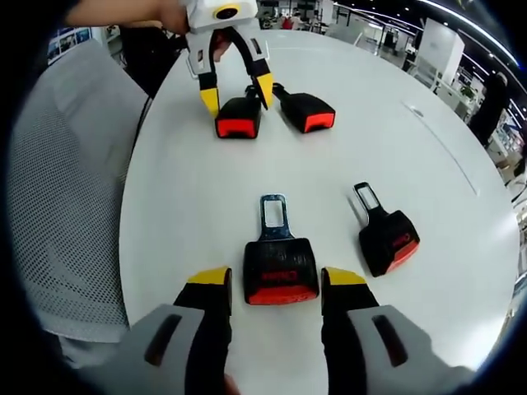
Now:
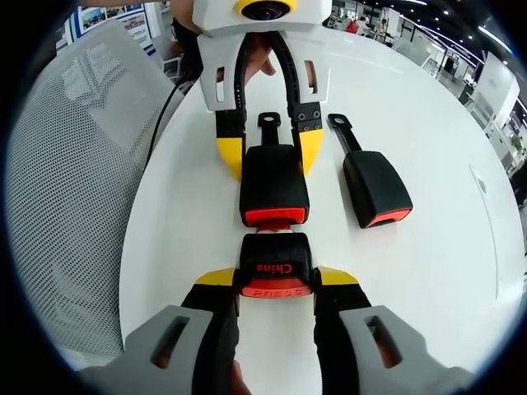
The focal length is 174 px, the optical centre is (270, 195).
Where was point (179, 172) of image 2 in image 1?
[161, 141]
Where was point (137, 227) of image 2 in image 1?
[133, 184]
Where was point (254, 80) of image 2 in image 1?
hidden
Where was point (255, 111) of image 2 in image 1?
hidden
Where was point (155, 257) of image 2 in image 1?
[151, 195]
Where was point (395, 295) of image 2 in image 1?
[348, 173]
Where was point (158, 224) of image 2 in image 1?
[151, 173]
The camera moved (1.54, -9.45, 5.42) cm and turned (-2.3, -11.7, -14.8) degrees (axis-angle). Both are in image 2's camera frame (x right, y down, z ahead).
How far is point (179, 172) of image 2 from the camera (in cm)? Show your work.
Match in image 1: (161, 141)
Lens distortion: too large to triangulate
Estimated depth ≈ 17.6 cm
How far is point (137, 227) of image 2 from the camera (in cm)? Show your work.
Match in image 1: (133, 184)
Lens distortion: too large to triangulate
Estimated depth ≈ 14.3 cm
